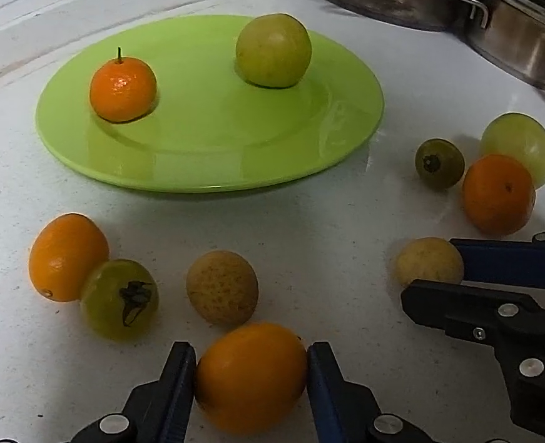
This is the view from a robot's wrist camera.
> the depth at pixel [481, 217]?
0.172 m
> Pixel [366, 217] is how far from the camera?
0.184 m
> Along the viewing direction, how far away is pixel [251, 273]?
0.137 m
